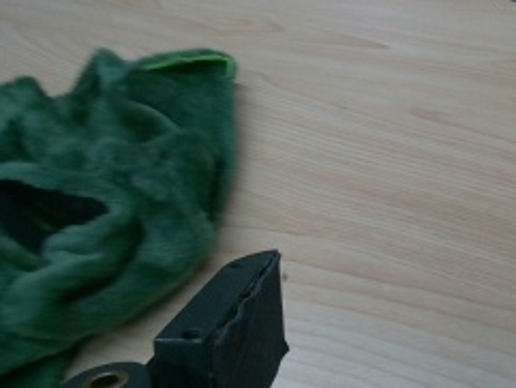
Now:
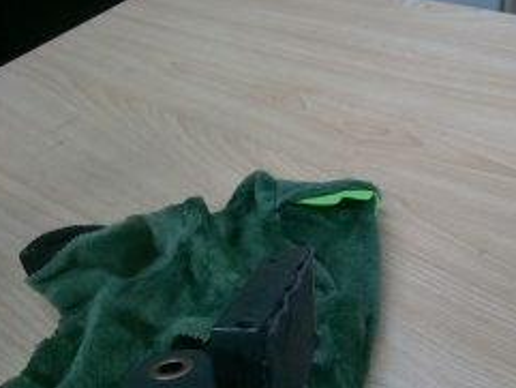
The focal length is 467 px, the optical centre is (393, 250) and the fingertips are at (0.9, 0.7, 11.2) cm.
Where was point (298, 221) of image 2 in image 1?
[144, 84]
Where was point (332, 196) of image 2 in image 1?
[180, 59]
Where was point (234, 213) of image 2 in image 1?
[78, 97]
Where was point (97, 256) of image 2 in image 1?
out of view
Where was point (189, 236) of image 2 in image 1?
[19, 113]
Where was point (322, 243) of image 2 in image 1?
[168, 98]
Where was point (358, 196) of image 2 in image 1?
[208, 58]
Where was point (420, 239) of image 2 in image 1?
[281, 104]
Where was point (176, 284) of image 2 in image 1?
[3, 154]
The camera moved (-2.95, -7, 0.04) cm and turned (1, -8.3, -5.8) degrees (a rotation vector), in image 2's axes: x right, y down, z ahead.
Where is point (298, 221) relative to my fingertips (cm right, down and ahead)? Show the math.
In image 1: (144, 84)
Lens distortion: small
Corrected for the turn = (144, 84) rotated by (-1, 8.3, 5.8) degrees = (242, 83)
Parallax in y = 83 − 221 = -138 px
Pixels from centre = 83 − 250 = -167 px
Depth = (focal length × move down − pixels from centre × move ahead) / parallax = (467 × (-7) − (-167) × 0.04) / (-138) = (-3269 − (-6.68)) / (-138) = -3262.32 / (-138) = 23.6 cm
Right of the camera = (x − centre x) × depth / focal length = (298 − 393) × 23.6 / 467 = -4.8 cm
Down from the camera = (y − centre y) × depth / focal length = (221 − 250) × 23.6 / 467 = -1.5 cm
Offset = (right, down, depth) − fingertips = (-4.8, -1.5, 23.6) − (0.9, 0.7, 11.2) = (-5.7, -2.2, 12.4) cm
Between the fingers? no
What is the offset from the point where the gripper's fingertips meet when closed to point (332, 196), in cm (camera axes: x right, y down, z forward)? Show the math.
In image 1: (180, 59)
Lens distortion: small
Corrected for the turn = (180, 59) rotated by (-1, 8.3, 5.8) degrees = (277, 62)
Parallax in y = 62 − 196 = -134 px
Pixels from centre = 62 − 250 = -188 px
Depth = (focal length × move down − pixels from centre × move ahead) / parallax = (467 × (-7) − (-188) × 0.04) / (-134) = (-3269 − (-7.52)) / (-134) = -3261.48 / (-134) = 24.3 cm
Right of the camera = (x − centre x) × depth / focal length = (332 − 393) × 24.3 / 467 = -3.2 cm
Down from the camera = (y − centre y) × depth / focal length = (196 − 250) × 24.3 / 467 = -2.8 cm
Offset = (right, down, depth) − fingertips = (-3.2, -2.8, 24.3) − (0.9, 0.7, 11.2) = (-4.1, -3.5, 13.1) cm
Between the fingers? no
